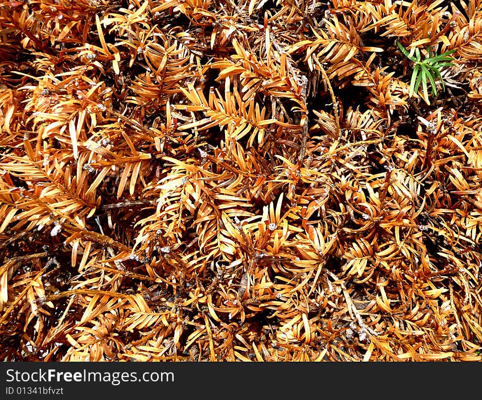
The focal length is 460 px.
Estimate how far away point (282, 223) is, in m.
0.368
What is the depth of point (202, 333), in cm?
37.3
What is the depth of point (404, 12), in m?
0.387
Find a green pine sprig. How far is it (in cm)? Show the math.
Location: (427, 69)
Endpoints: (411, 96), (433, 51)
Apparent size = √((433 - 411)² + (96 - 51)²) = 50 px
Real size ≈ 4.2 cm
Depth = focal length × real size / apparent size = 460 × 4.2 / 50 = 38.6 cm
